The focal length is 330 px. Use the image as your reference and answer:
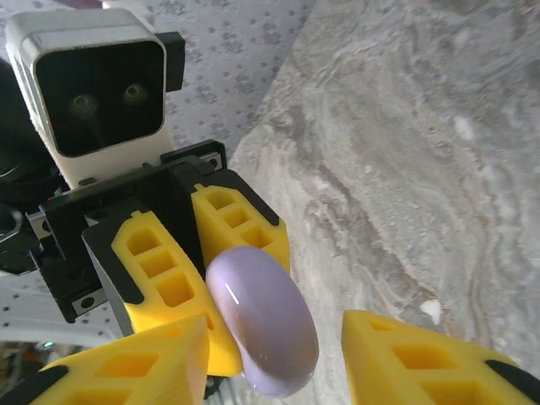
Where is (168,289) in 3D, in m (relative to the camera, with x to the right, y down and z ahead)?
(-0.035, 0.029, 0.110)

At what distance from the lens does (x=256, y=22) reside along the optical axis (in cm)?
66.9

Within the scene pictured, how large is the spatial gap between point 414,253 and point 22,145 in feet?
1.07

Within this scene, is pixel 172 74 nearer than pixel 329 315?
Yes

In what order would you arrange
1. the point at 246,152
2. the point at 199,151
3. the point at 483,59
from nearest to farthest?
1. the point at 199,151
2. the point at 483,59
3. the point at 246,152

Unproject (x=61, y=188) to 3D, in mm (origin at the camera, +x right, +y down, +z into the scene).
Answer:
(-119, -8, 186)

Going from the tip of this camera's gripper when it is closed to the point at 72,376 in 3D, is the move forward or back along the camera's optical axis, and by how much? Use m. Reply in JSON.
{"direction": "back", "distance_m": 0.032}

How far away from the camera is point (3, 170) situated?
170mm

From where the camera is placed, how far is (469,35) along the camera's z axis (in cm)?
35.0

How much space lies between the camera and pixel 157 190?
0.15m

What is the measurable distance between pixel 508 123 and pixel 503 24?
11.2 cm

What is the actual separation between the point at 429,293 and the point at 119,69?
306mm

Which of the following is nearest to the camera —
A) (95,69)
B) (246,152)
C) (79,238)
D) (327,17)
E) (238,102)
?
(95,69)

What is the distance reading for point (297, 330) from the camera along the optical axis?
93 mm

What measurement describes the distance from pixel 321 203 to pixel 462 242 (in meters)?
0.20

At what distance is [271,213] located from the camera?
0.14 metres

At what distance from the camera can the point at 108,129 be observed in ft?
0.41

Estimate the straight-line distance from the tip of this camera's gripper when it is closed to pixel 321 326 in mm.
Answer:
325

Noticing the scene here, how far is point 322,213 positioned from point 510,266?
0.743 ft

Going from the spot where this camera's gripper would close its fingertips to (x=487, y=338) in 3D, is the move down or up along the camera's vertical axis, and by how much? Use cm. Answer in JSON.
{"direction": "down", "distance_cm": 7.2}

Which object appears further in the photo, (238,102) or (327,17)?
(238,102)

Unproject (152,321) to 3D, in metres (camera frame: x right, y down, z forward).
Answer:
(-0.036, 0.036, 0.100)

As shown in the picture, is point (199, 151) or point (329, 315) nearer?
point (199, 151)

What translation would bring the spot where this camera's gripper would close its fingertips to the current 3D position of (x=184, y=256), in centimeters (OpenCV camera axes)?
(-3.2, -1.6, 2.5)

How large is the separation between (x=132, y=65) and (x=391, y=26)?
44.6cm

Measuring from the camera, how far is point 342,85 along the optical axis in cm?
49.8

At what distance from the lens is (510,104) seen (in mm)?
297
